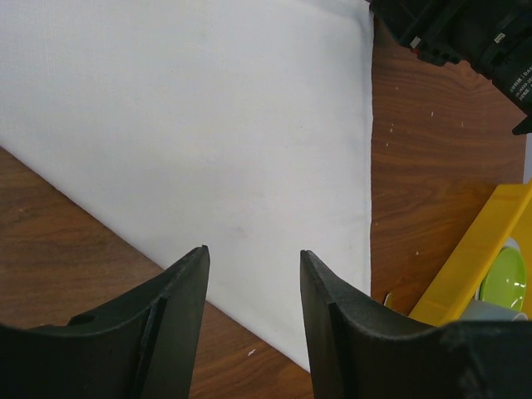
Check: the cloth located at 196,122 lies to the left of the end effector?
yes

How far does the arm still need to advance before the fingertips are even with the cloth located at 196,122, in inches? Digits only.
5.5

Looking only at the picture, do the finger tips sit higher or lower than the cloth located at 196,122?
lower

